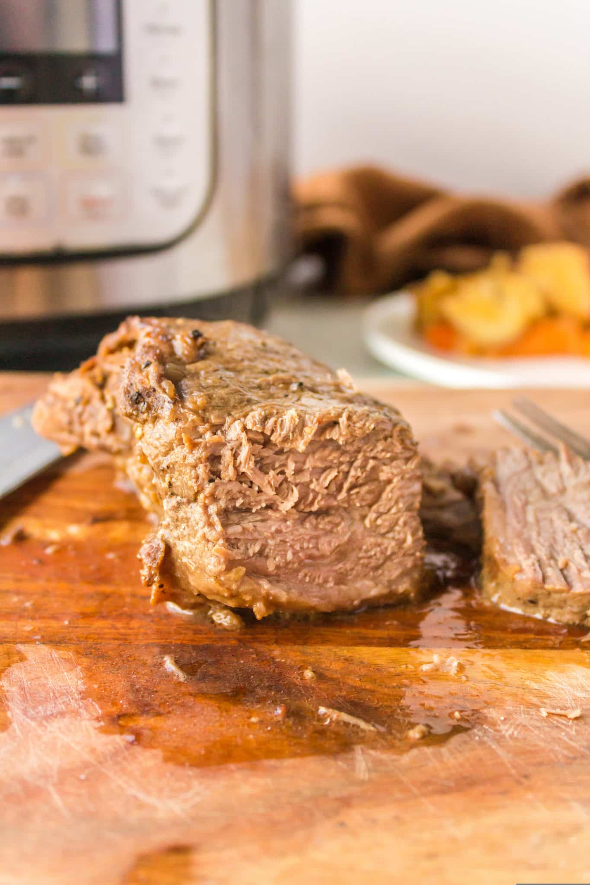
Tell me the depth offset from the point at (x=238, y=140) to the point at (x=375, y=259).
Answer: It's 19.8 centimetres farther away.
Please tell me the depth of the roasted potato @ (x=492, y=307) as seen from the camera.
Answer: The camera is 67.7 centimetres from the roasted potato @ (x=492, y=307).
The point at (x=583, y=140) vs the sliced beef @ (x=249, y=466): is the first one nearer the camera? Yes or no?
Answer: no
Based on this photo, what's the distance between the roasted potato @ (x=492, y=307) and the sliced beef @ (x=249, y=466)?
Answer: Around 28.3 centimetres, point to point.
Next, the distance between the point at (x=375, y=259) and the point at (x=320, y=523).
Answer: About 39.3 centimetres apart.
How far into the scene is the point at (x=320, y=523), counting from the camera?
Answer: 44.1 centimetres from the camera.
